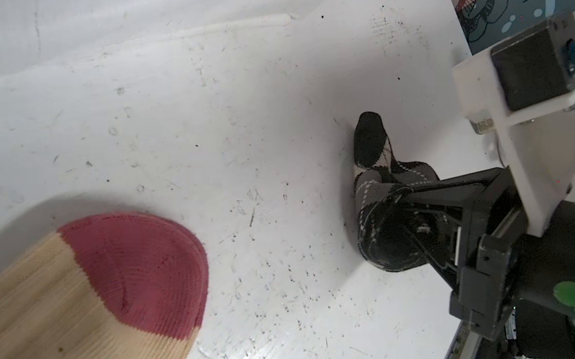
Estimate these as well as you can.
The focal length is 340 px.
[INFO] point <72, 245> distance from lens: 13.2 centimeters.
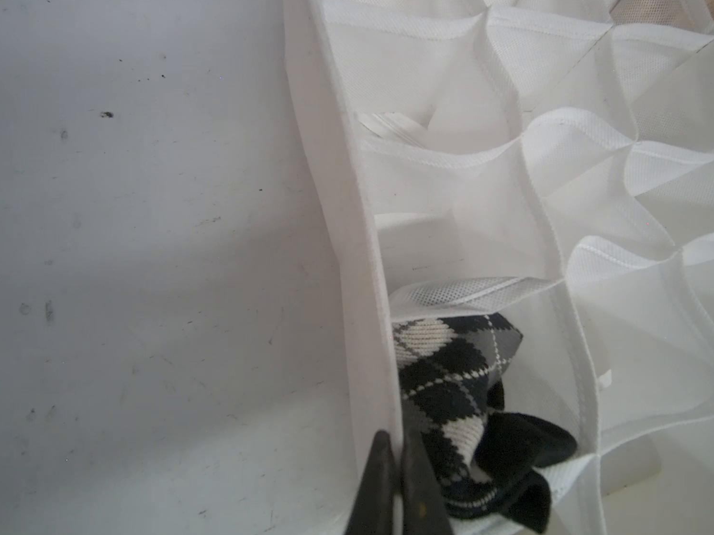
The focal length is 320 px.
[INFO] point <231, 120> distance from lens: 21.9 centimeters.
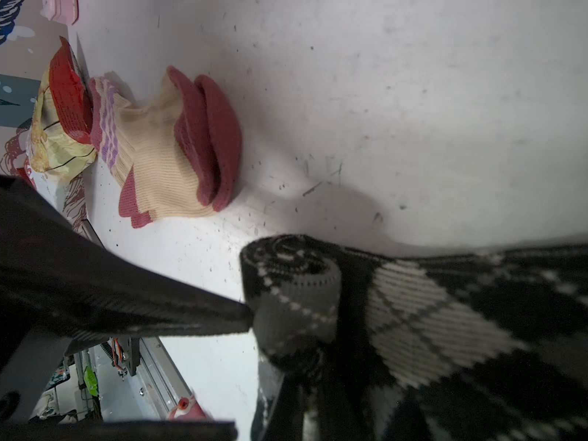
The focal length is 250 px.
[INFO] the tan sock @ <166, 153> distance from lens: 18.7 centimeters.
